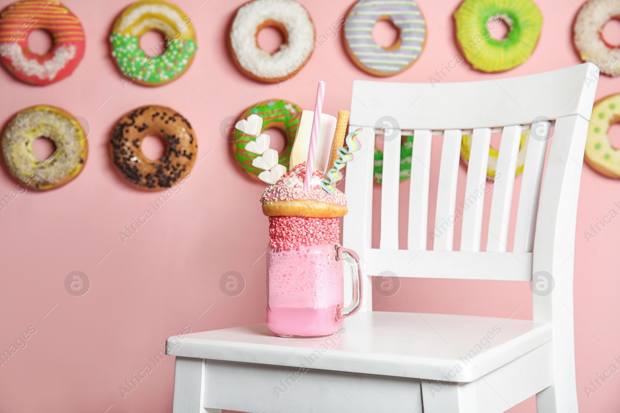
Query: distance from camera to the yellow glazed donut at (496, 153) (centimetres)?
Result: The depth is 99.4 cm.
